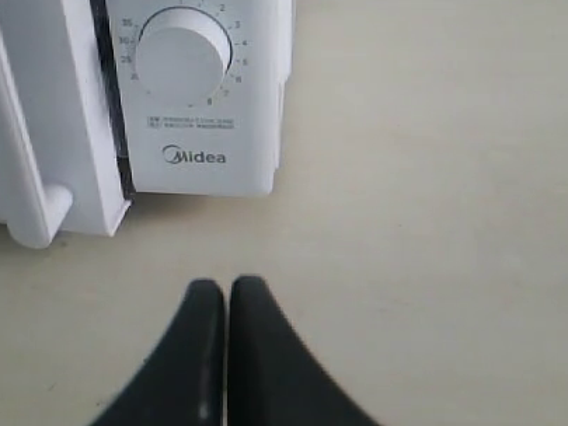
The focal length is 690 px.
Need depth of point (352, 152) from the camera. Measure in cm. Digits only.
45.1
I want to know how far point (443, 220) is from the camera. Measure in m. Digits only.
0.402
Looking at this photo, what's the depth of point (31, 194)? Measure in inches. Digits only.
12.4
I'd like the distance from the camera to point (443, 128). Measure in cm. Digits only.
47.1
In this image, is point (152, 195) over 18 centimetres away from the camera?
Yes.
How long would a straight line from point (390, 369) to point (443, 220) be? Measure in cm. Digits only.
10.9
